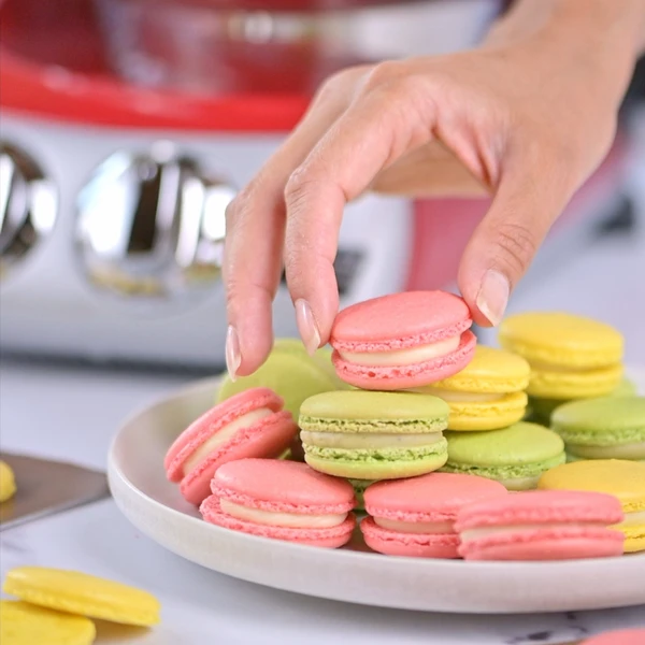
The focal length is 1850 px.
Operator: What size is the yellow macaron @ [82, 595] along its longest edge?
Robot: 4.3 centimeters
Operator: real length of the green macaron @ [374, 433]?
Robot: 4.1 centimeters
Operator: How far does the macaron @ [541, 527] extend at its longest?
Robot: 4.5 centimeters
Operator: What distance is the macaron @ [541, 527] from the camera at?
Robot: 50.3 centimeters
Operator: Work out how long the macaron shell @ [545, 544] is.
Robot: 4.5 centimeters
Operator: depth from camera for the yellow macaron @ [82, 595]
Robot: 50.2 centimeters
